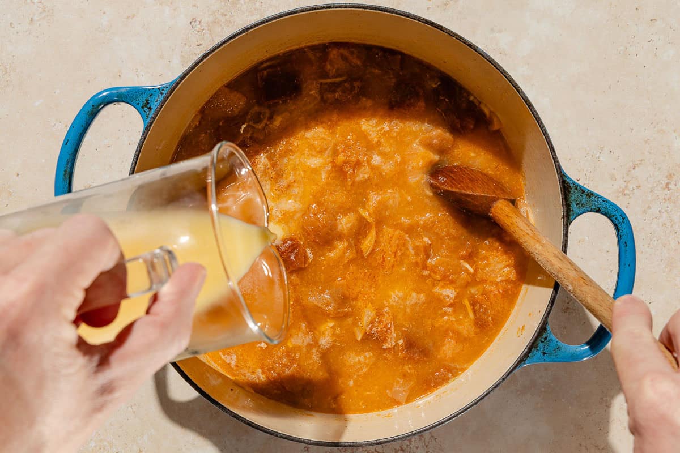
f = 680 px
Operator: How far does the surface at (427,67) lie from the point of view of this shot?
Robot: about 454 mm
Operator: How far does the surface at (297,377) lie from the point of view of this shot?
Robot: about 441 mm
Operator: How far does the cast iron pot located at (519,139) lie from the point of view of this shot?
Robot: about 441 mm
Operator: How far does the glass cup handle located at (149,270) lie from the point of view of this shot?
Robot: about 283 mm
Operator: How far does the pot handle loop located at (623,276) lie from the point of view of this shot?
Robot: about 399 mm
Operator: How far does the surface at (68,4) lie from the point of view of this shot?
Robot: about 470 mm
